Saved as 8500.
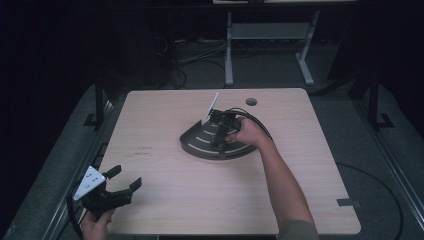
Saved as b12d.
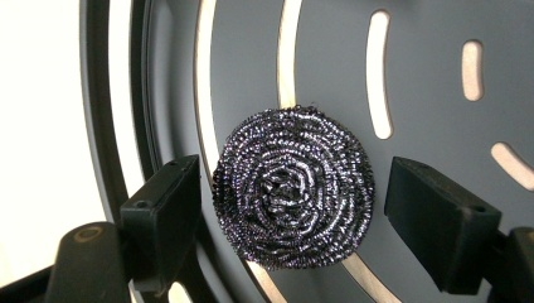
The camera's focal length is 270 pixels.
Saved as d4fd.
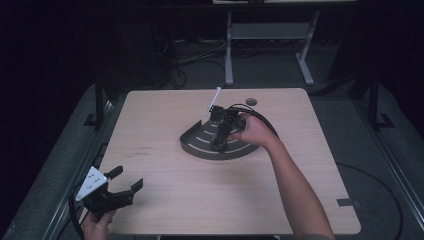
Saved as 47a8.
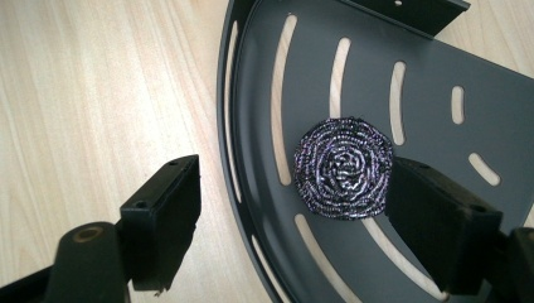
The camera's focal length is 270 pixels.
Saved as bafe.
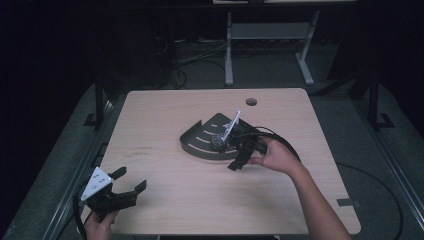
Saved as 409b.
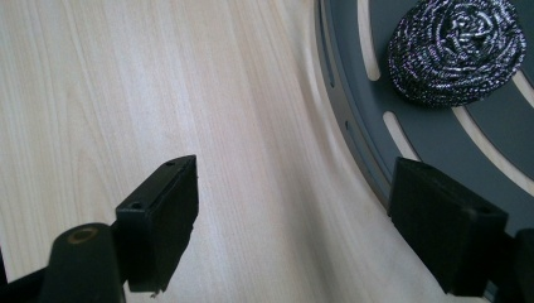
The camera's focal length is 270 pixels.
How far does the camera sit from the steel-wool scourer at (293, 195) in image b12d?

About 0.091 m

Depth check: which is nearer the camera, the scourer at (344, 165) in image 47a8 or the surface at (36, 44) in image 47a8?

The scourer at (344, 165) in image 47a8

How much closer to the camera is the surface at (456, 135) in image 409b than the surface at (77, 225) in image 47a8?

0.030 m

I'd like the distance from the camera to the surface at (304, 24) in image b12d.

About 0.129 m

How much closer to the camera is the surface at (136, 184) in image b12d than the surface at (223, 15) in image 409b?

0.041 m

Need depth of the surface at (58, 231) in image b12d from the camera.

About 0.148 m

